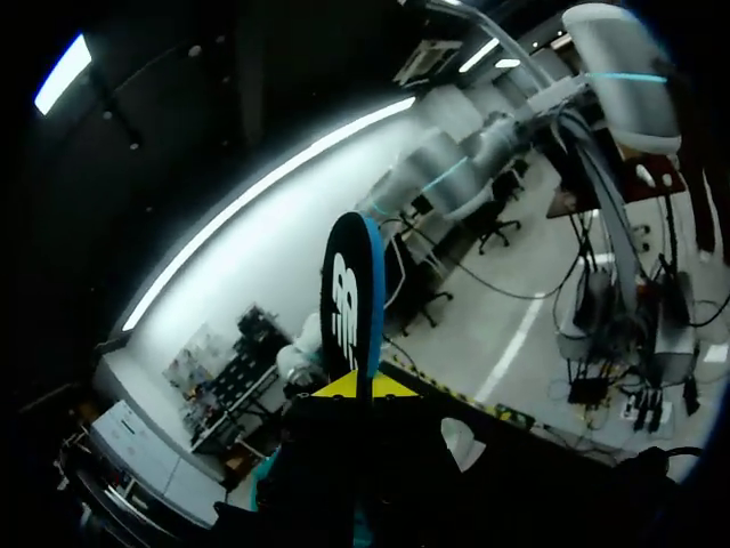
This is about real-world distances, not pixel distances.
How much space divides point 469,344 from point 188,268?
345.8 cm

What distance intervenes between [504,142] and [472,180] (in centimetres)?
22.4

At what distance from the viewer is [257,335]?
2552 millimetres

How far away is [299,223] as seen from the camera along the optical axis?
3.155m

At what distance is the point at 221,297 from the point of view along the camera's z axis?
2.780 meters

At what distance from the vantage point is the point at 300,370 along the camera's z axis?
470mm

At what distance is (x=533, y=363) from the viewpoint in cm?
115.3

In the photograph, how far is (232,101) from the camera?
155.9cm

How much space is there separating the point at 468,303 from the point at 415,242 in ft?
4.589

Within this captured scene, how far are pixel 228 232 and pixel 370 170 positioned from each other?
7.583 feet

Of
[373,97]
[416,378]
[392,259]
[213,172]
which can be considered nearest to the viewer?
[416,378]

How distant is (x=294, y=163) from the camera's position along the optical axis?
2.854m

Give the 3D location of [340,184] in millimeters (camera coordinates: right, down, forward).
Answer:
(-374, -1418, 3366)

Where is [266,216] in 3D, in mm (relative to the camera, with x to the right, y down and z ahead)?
(-1362, -874, 3029)

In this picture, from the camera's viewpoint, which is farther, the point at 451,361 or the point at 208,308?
the point at 208,308

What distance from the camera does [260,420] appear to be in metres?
2.885

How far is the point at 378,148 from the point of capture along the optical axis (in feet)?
11.852

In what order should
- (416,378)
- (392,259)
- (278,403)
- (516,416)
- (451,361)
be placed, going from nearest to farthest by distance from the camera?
(416,378)
(516,416)
(451,361)
(392,259)
(278,403)

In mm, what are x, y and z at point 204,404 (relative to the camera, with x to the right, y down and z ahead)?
(-2251, 1741, 2481)

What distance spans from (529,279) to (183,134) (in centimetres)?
369.0

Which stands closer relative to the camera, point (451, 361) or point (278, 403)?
point (451, 361)

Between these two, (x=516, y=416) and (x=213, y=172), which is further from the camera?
(x=213, y=172)

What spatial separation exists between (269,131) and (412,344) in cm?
331.0
